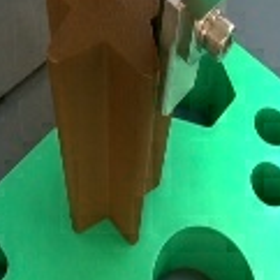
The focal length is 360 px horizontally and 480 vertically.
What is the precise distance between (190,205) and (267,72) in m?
0.097

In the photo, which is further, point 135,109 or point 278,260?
point 278,260

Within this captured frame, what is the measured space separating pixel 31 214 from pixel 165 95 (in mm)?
108

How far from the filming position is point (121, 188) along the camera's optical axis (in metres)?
0.173

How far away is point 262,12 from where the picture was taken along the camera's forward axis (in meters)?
0.358

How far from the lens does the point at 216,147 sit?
0.229 metres

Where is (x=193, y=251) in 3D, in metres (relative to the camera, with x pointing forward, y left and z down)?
(0.224, -0.032, 0.050)

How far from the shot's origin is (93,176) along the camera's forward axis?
0.562 feet

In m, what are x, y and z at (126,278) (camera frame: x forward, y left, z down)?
(0.191, 0.008, 0.054)

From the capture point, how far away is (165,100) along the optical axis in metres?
0.136

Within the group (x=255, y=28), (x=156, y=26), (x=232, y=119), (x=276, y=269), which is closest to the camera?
(x=156, y=26)

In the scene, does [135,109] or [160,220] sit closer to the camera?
[135,109]

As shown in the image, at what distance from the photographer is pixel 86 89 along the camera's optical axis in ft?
0.433

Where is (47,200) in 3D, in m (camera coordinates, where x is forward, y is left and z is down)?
(0.207, 0.054, 0.026)

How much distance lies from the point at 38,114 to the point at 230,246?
0.170 m

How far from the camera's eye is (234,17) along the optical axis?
0.354m

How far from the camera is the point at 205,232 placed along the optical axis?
210mm

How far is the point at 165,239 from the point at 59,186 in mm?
65

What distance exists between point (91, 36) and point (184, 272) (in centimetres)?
15.5

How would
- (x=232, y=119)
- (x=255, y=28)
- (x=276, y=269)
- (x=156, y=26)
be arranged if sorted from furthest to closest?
(x=255, y=28) > (x=232, y=119) > (x=276, y=269) > (x=156, y=26)

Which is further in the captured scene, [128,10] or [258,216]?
[258,216]

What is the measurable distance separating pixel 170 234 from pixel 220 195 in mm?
36

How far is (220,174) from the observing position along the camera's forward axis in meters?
0.221
